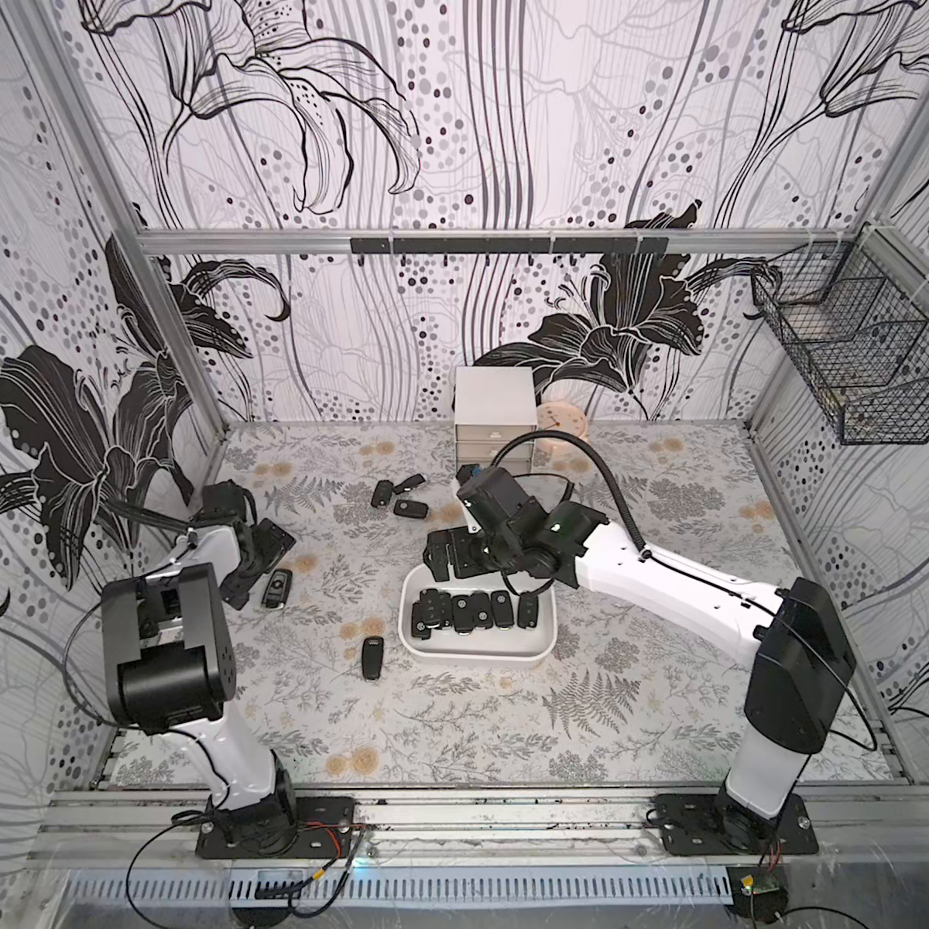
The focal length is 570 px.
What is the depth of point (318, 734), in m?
0.835
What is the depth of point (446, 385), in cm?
120.2
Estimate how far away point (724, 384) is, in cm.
120.3
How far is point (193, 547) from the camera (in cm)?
59.3
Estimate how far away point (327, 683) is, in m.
0.885
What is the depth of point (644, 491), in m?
1.115
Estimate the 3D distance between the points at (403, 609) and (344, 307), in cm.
56.3
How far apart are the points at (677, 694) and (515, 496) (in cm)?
47.0
